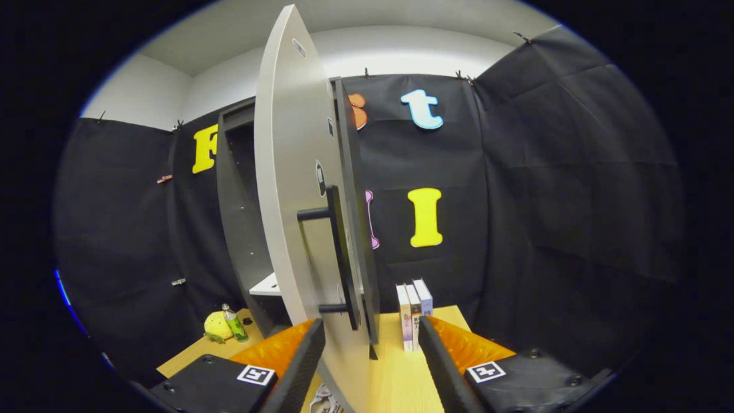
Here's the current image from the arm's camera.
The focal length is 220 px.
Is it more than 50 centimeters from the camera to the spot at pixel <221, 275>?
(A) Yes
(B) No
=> A
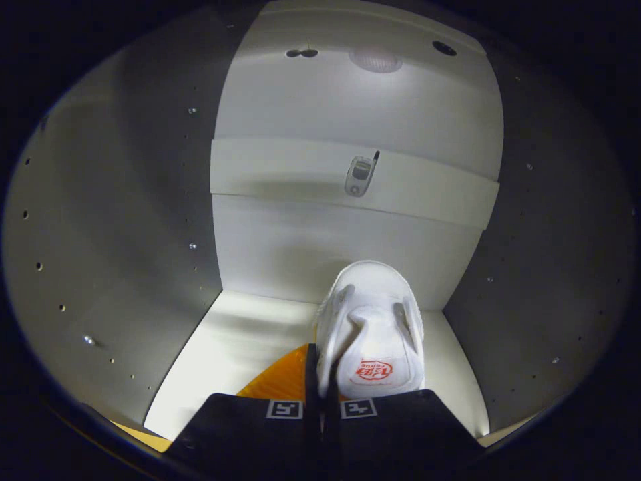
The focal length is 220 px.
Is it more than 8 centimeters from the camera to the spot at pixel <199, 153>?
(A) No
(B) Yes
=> B
